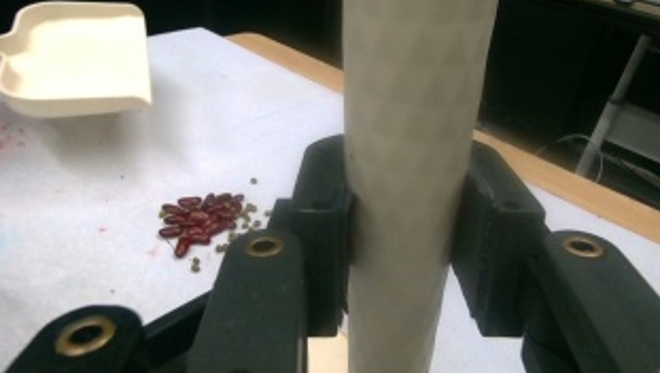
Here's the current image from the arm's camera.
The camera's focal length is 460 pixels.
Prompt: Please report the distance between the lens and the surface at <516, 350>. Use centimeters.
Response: Around 28.0 centimetres

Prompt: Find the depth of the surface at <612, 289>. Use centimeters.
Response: Around 6.0 centimetres

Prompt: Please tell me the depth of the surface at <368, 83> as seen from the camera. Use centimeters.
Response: Around 7.3 centimetres

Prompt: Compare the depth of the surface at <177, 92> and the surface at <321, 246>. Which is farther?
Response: The surface at <177, 92>

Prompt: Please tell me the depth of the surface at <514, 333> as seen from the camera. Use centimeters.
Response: Around 8.2 centimetres

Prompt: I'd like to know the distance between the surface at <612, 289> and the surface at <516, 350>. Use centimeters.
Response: Around 24.8 centimetres

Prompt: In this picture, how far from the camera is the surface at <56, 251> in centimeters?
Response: Around 31.3 centimetres

